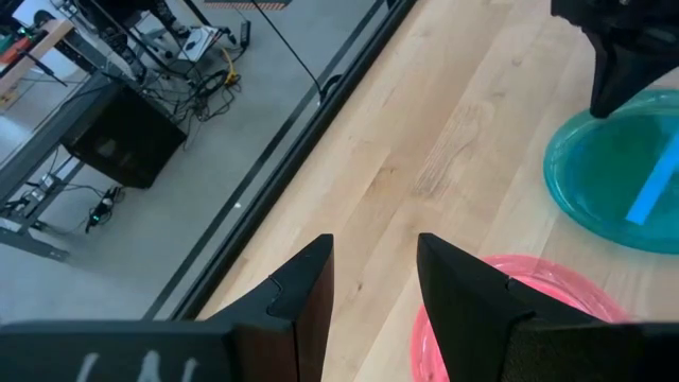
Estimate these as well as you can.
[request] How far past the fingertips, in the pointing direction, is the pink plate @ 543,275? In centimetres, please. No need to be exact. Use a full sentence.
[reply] In the pointing direction, the distance still to close between the jaws and the pink plate @ 543,275 is 14 centimetres.
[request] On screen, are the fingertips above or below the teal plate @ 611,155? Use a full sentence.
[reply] The fingertips appear below the teal plate @ 611,155 in the image.
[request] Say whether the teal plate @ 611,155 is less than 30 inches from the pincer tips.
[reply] yes
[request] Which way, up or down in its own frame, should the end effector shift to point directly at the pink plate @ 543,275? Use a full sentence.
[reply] In the gripper's frame, the vertical direction toward the pink plate @ 543,275 is down.
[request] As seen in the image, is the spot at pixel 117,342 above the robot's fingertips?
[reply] No.
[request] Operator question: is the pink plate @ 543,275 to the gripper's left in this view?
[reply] no
